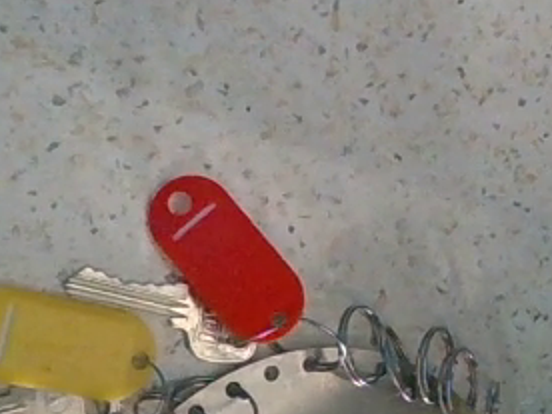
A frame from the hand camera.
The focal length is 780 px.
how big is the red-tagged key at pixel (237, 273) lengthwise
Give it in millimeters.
49
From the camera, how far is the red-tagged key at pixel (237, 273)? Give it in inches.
7.9
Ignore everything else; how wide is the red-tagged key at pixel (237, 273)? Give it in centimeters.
2.3
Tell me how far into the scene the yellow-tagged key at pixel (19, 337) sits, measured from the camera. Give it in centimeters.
18.3
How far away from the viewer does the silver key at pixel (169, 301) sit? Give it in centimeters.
20.2
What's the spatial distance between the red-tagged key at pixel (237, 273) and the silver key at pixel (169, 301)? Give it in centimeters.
1.9
